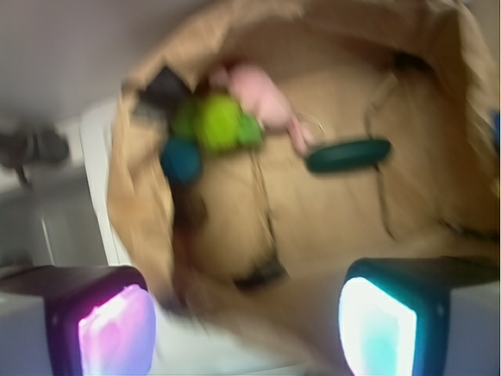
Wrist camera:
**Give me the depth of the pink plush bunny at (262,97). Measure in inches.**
7.9in or so.

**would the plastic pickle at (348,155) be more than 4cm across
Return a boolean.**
false

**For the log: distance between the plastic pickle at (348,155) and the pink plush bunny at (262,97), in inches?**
Estimated: 3.3in.

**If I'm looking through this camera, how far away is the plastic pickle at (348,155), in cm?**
20.8cm, roughly.

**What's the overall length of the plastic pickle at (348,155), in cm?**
It comes to about 6.9cm.

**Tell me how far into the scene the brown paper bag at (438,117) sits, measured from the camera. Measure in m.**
Roughly 0.215m.

